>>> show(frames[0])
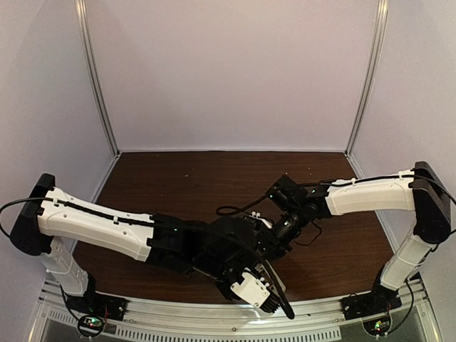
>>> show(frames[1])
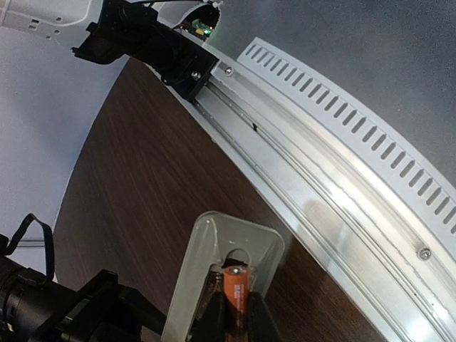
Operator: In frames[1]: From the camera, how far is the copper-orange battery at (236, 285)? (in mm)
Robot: 89
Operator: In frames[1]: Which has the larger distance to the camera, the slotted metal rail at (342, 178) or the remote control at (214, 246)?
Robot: slotted metal rail
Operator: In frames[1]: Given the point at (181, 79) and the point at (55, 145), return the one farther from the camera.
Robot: point at (55, 145)
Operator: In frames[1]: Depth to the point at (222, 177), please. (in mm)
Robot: 261
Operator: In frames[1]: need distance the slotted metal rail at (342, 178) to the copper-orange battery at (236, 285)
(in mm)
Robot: 145
